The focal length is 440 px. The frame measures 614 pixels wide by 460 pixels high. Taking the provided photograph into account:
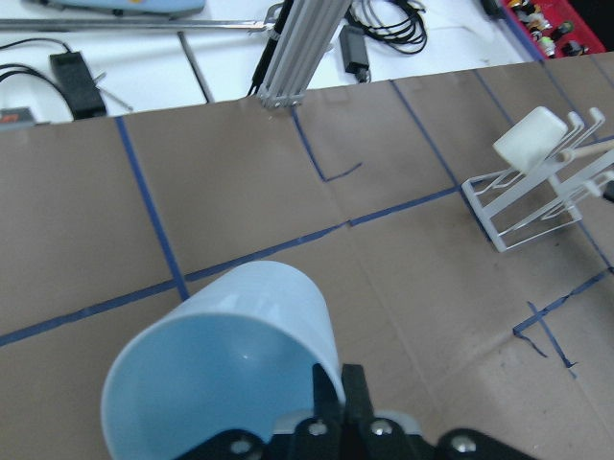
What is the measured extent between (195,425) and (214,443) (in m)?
0.071

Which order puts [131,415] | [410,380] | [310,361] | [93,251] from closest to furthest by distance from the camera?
1. [131,415]
2. [310,361]
3. [93,251]
4. [410,380]

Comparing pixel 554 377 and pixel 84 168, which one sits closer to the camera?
pixel 84 168

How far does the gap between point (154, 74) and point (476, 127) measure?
1.730 ft

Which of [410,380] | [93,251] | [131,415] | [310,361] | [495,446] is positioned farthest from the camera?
[410,380]

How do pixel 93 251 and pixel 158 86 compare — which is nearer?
pixel 93 251

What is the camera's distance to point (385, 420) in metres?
0.116

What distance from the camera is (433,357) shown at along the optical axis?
56.5 cm

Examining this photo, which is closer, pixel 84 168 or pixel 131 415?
pixel 131 415

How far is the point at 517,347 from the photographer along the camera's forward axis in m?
0.617

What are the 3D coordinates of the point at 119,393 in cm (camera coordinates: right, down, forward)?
(-6.4, 5.4, 14.9)

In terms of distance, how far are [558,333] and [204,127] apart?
0.581m

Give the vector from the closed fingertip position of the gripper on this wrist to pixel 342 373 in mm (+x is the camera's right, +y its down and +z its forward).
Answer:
(-1, -10, -11)

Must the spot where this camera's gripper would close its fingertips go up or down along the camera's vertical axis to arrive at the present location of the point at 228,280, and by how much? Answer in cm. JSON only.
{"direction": "up", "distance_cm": 3.8}

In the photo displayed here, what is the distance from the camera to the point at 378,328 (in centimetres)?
55.4

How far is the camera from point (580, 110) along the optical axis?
2.912 feet

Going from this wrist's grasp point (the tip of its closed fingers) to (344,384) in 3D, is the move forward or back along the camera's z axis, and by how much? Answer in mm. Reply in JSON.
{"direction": "back", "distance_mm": 19}

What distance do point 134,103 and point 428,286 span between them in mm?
476

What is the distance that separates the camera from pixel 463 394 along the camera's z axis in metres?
0.560

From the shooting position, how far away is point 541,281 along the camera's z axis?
67.9 centimetres

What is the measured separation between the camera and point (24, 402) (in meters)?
0.404

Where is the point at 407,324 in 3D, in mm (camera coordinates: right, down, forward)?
(125, 119, 570)

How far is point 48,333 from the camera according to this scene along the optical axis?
0.432 meters

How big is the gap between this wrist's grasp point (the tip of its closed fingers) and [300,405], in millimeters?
36

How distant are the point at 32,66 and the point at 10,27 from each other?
5.9 cm

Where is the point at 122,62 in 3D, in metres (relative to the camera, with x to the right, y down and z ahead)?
(-0.269, -0.244, 0.640)
